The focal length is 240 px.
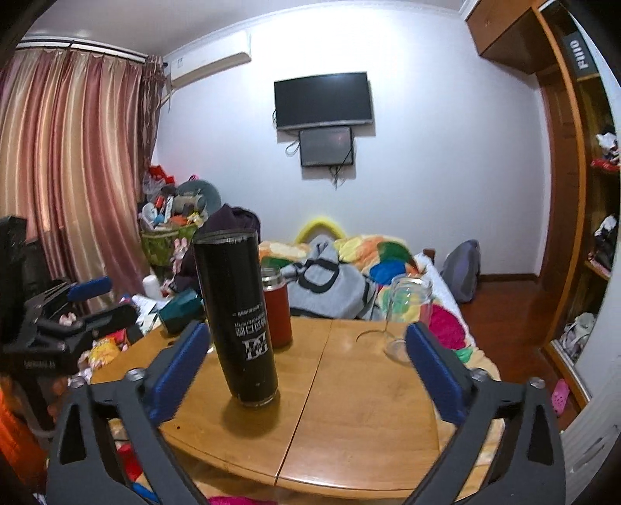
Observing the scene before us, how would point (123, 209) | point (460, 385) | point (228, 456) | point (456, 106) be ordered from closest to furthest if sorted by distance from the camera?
point (460, 385)
point (228, 456)
point (456, 106)
point (123, 209)

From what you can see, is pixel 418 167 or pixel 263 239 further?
pixel 263 239

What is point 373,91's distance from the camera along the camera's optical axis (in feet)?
4.72

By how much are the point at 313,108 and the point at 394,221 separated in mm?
1060

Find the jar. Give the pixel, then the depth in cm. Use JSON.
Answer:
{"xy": [408, 315], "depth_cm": 29.6}

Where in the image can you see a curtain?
(70, 175)

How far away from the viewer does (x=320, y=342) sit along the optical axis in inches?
15.21

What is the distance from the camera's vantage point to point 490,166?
139.2cm

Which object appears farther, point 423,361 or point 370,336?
point 370,336

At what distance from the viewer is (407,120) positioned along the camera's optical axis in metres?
1.46

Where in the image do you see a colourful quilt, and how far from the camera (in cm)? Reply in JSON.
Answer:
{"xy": [369, 264], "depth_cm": 96.0}

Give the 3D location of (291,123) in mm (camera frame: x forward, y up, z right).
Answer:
(1613, 1016, -103)

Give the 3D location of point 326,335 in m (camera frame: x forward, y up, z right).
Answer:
(0.401, -0.135, 0.038)

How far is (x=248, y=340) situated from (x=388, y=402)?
187mm

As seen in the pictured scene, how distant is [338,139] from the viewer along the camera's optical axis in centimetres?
157.8

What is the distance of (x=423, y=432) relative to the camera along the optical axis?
18.9 centimetres

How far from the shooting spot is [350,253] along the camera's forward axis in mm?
1068

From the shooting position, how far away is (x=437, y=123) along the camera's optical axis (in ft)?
4.61

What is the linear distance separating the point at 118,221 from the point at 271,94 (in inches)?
63.89

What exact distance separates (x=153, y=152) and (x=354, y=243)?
88.19 inches
